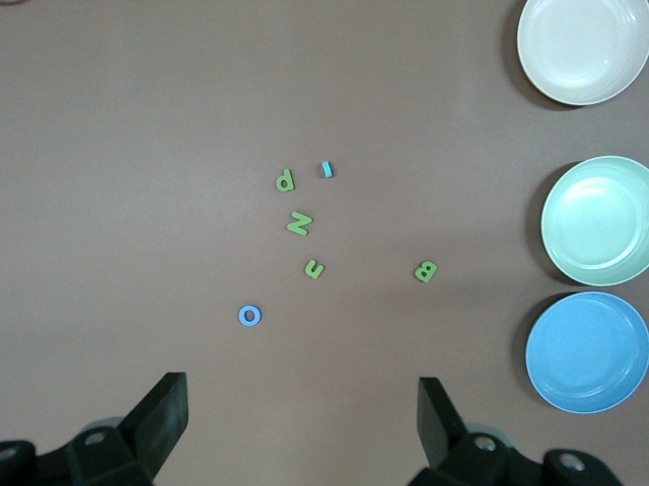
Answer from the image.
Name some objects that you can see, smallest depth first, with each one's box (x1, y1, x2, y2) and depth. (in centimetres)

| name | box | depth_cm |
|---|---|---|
| white plate | [517, 0, 649, 105] | 59.5 |
| green letter | [276, 169, 294, 192] | 60.7 |
| green letter | [287, 212, 313, 236] | 60.9 |
| mint green plate | [542, 156, 649, 286] | 61.4 |
| green letter | [304, 259, 324, 279] | 61.7 |
| blue letter | [238, 305, 262, 326] | 61.9 |
| green letter | [415, 261, 437, 282] | 62.1 |
| blue plate | [526, 292, 649, 414] | 62.3 |

